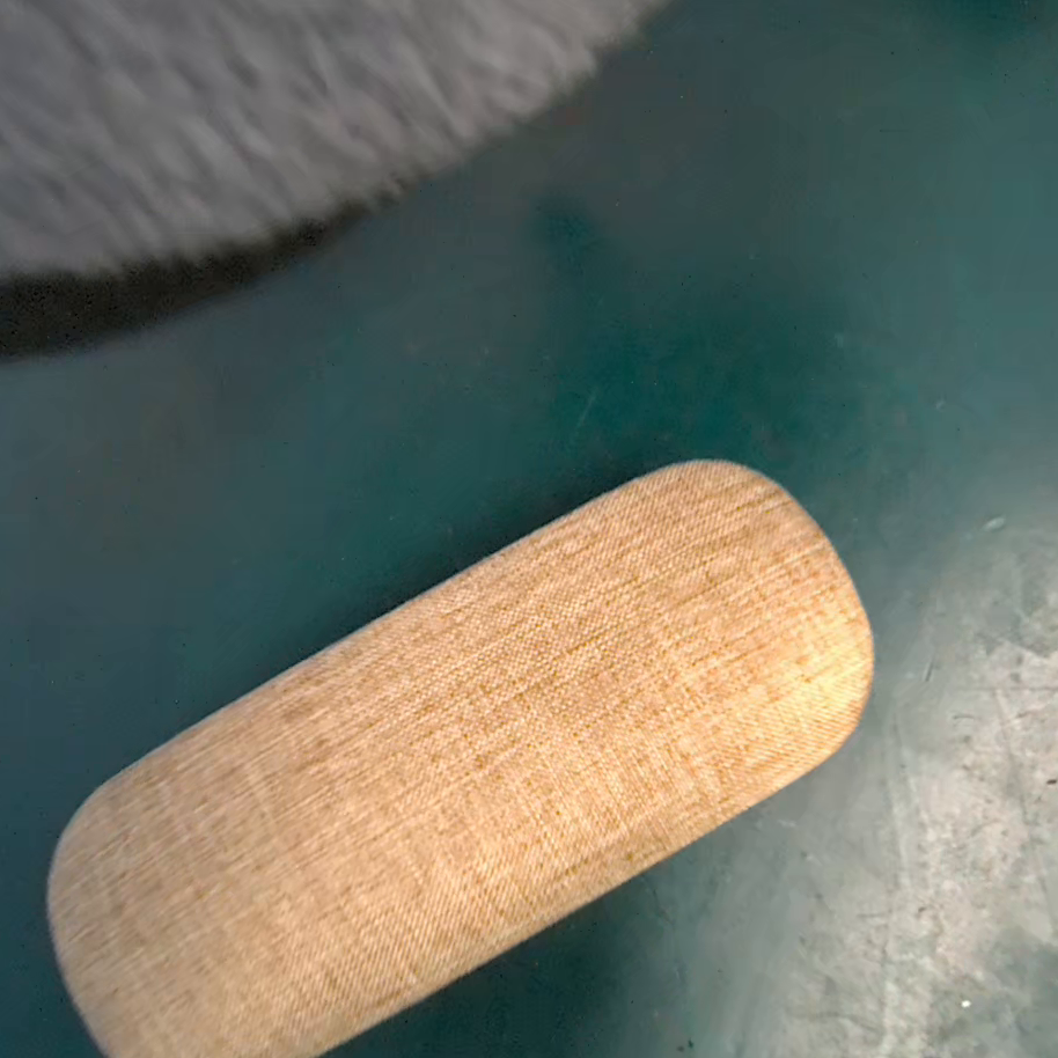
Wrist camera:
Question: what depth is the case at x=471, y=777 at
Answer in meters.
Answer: Its depth is about 0.132 meters.

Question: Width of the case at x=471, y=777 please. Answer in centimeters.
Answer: Approximately 5.9 centimeters.

